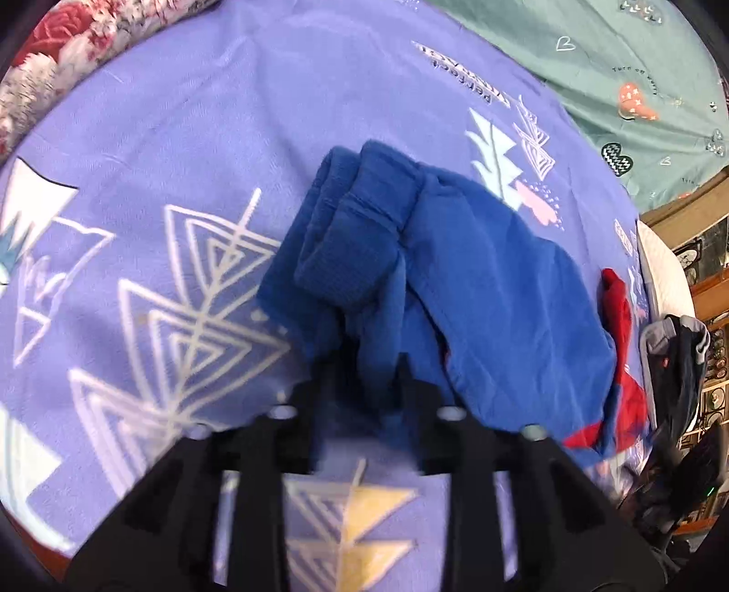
Depth of the spot at (x=379, y=85) from the viewer (cm)? Number only.
22.5
what is distance between the spot at (x=145, y=385) and the spot at (x=379, y=85)
I need it in cm. Number only.
29.9
Length of the straight line joining the spot at (x=420, y=510) and the spot at (x=544, y=236) (cm)? Number only.
30.3
Do you think the spot at (x=428, y=363) or the spot at (x=494, y=220) is closer to the camera?
spot at (x=428, y=363)
